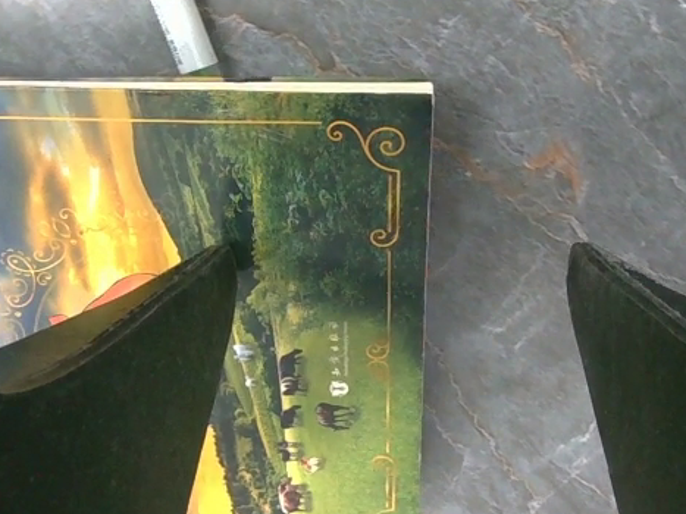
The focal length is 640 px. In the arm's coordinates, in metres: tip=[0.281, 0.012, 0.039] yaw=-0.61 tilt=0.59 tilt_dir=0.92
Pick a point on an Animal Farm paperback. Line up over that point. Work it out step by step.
Animal Farm paperback: at (35, 194)
Going straight down, the gripper lands at: (400, 256)
Offset right in the picture ≈ -0.077 m
Offset up in the picture ≈ 0.018 m
Picture right, in the arm's axes = (cos(yaw), sin(yaw)) = (cos(-0.61), sin(-0.61)) = (0.820, -0.573)
Picture up, in the arm's axes = (-sin(yaw), cos(yaw)) = (0.573, 0.820)
Move = offset right × picture right + offset up × picture up = -0.077 × (0.820, -0.573) + 0.018 × (0.573, 0.820) = (-0.053, 0.059) m
Goal = tip + move = (0.281, 0.012) + (-0.053, 0.059) = (0.228, 0.071) m
Distance to move = √((-0.053)² + 0.059²) = 0.079 m
Lined up before moving (within 0.02 m)? 0.079 ≥ 0.02, so no
